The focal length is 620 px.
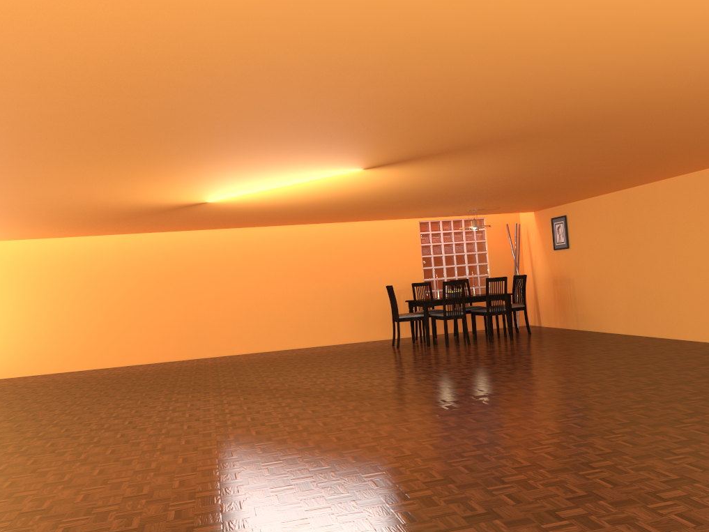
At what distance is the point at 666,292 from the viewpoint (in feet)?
22.0

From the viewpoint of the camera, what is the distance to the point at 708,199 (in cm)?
606

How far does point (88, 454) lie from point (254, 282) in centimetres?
516

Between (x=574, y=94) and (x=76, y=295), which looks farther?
(x=76, y=295)

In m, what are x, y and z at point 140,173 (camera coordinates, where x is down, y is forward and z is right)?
(-0.62, 4.16, -1.44)

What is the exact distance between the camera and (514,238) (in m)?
9.62

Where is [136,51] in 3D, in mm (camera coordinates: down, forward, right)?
(-728, 2102, -740)

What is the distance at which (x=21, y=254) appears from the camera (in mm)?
7979

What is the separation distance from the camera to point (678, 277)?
6.51 meters

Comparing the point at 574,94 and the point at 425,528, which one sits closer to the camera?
the point at 425,528

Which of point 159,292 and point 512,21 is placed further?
point 159,292

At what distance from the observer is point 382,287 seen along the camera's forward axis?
29.8 feet

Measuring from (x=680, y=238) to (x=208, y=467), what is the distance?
5475mm

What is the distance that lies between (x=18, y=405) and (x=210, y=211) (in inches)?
99.2

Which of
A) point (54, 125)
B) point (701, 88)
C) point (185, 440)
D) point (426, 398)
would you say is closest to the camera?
point (54, 125)

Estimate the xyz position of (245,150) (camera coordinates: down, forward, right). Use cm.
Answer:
(-69, 372, -66)

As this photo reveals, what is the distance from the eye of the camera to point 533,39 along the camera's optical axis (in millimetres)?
2272

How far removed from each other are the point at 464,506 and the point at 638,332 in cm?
564

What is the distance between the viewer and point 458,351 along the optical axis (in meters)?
7.07

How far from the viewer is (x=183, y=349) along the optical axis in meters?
8.39

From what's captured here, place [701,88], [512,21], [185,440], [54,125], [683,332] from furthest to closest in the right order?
[683,332], [185,440], [701,88], [54,125], [512,21]

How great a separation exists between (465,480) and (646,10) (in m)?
1.92

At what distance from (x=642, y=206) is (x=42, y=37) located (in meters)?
6.58
